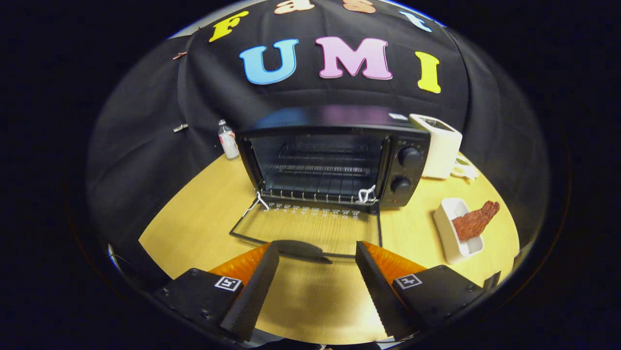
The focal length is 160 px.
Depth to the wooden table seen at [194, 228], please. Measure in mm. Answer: Looks like 300 millimeters.
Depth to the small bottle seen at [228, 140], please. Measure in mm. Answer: Looks like 521 millimeters.
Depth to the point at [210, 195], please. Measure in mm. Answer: Looks like 406 millimeters.
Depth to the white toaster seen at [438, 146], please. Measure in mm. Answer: Looks like 303 millimeters.
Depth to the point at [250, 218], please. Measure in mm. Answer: Looks like 313 millimeters.
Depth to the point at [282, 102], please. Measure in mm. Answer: Looks like 704 millimeters.
